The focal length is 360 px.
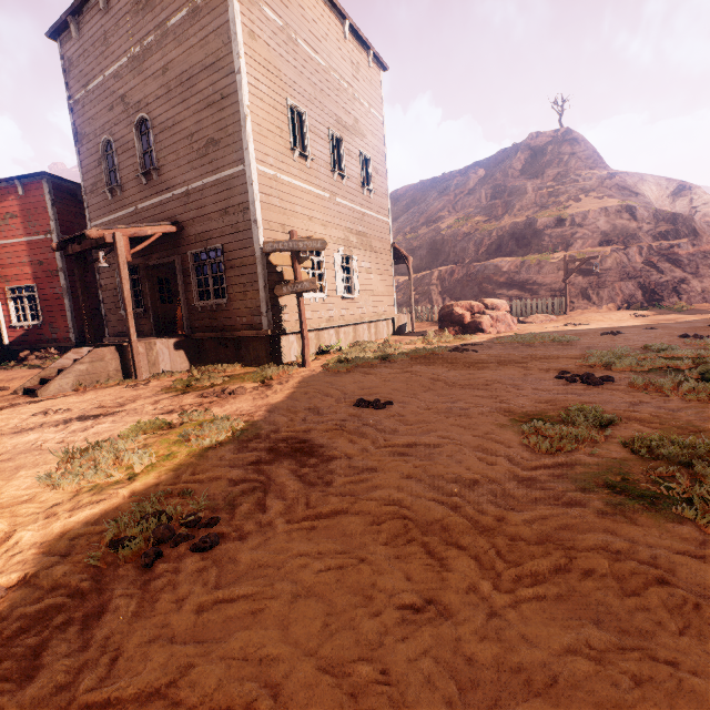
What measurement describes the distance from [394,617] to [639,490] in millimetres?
2072

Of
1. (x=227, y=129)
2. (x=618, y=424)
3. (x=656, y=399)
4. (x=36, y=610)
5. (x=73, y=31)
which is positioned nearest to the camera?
(x=36, y=610)

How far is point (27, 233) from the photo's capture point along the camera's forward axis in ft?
43.9

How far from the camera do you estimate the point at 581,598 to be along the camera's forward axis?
5.70 ft

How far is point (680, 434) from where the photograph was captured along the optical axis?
350 cm

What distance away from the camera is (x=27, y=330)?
14.0 metres

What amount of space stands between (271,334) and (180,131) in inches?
241

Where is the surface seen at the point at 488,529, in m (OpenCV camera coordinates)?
(0.87, 1.13, 2.30)

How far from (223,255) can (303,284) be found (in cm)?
275

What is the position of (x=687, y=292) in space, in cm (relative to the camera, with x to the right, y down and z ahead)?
(1806, -341, 1930)

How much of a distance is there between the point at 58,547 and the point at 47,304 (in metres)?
15.2

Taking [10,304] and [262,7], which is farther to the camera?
[10,304]

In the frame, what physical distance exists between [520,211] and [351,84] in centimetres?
2550

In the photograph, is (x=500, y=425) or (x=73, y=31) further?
(x=73, y=31)

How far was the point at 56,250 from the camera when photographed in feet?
30.3

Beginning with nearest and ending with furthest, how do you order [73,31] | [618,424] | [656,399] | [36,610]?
[36,610], [618,424], [656,399], [73,31]

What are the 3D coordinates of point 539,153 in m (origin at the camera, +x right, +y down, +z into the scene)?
(22.18, -24.18, 42.62)

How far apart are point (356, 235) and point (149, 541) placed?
472 inches

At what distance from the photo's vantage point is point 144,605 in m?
1.89

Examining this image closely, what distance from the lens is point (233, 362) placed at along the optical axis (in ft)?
32.9

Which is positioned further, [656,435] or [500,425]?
[500,425]

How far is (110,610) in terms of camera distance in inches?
72.9

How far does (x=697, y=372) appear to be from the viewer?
203 inches
